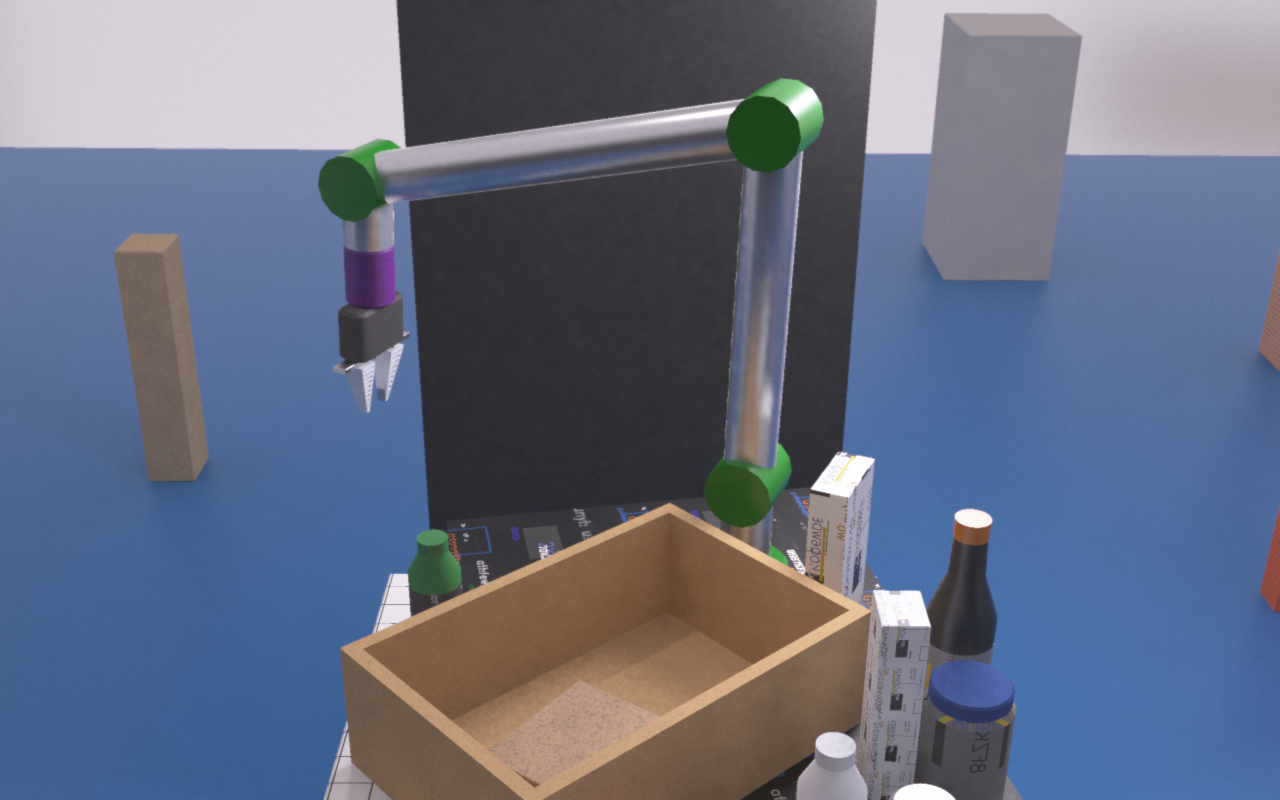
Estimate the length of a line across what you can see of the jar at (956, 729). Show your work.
Actual size: about 7.1 cm
Endpoints: (920, 725), (1011, 735)
Apparent size = sqrt((1011 - 920)^2 + (735 - 725)^2) = 92 px
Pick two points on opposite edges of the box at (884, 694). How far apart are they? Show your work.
Actual size: about 4.5 cm
Endpoints: (864, 692), (922, 698)
Apparent size = sqrt((922 - 864)^2 + (698 - 692)^2) = 58 px
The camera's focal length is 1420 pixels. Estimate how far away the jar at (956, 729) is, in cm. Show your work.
Depth = focal length * actual size / apparent size = 1420 * 7.1 / 92 = 109.6 cm
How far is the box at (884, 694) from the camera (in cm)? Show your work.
Depth = focal length * actual size / apparent size = 1420 * 4.5 / 58 = 110.2 cm
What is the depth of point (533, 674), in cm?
134.4
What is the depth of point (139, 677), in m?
2.50
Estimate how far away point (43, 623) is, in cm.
265.0
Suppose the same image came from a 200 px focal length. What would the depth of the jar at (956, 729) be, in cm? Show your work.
Depth = focal length * actual size / apparent size = 200 * 7.1 / 92 = 15.4 cm
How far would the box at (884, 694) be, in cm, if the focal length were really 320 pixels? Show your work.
Depth = focal length * actual size / apparent size = 320 * 4.5 / 58 = 24.8 cm
